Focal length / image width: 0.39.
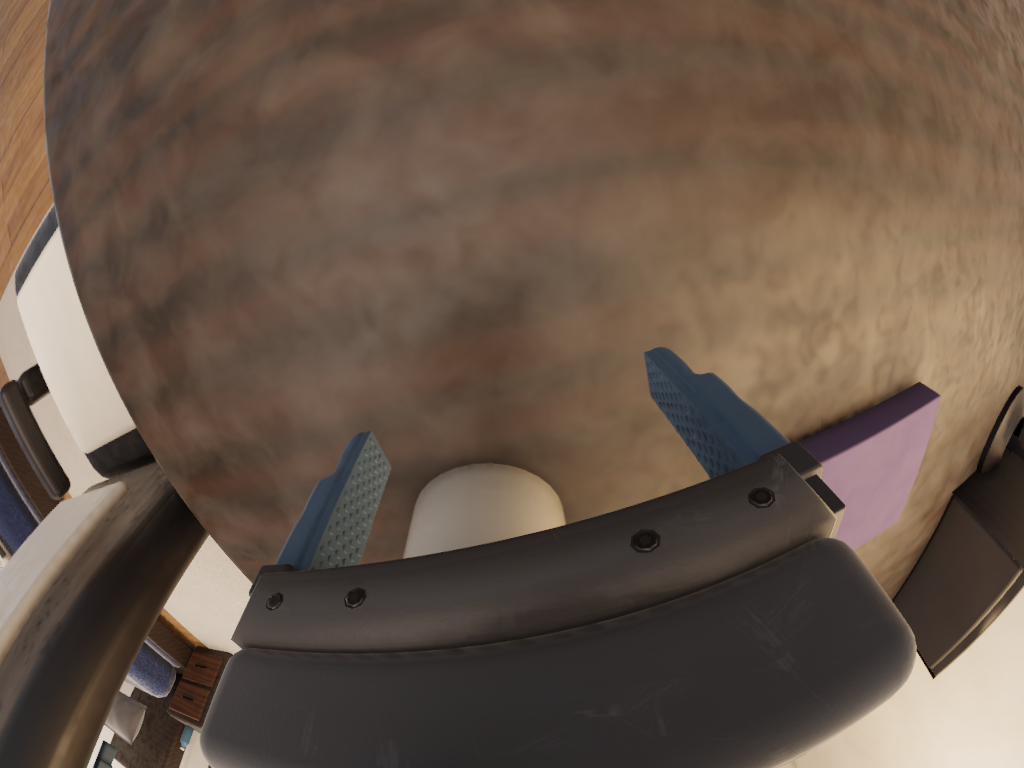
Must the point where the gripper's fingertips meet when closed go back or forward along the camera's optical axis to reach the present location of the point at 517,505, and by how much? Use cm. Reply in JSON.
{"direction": "forward", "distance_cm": 4.8}

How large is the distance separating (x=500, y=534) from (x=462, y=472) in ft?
0.181

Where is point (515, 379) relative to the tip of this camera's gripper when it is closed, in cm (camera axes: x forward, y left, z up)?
(5.5, -0.3, 1.4)

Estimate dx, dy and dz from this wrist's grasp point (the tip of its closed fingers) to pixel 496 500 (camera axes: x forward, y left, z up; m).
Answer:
(0.048, 0.007, -0.049)

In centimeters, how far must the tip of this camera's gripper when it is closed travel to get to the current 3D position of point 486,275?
7.2

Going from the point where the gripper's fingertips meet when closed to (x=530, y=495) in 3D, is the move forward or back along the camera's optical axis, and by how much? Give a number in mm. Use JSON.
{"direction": "forward", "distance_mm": 60}

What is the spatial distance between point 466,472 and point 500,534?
0.176 ft

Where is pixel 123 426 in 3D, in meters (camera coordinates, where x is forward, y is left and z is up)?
(0.405, 0.615, -0.067)

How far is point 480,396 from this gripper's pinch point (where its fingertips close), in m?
0.060

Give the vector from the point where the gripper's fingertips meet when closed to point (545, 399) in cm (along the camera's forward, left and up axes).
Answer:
(6.0, -1.9, 0.3)

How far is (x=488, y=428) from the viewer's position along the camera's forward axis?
0.718 feet

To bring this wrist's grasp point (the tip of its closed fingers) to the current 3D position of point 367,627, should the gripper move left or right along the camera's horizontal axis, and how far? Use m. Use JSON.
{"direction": "left", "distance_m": 0.023}

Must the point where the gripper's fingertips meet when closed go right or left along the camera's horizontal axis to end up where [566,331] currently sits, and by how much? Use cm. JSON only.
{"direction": "right", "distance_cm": 2.8}

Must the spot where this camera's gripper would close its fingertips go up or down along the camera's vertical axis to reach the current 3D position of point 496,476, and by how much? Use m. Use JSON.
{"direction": "down", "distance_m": 0.041}

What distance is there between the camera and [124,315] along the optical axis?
176mm

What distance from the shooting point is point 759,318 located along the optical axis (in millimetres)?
195

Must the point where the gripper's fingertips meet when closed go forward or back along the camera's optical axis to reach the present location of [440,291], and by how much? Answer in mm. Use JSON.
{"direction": "forward", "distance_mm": 33}

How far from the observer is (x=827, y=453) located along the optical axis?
0.212 meters

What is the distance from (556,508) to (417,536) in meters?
0.082

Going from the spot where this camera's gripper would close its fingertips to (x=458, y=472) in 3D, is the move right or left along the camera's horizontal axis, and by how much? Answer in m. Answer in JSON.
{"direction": "left", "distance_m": 0.030}
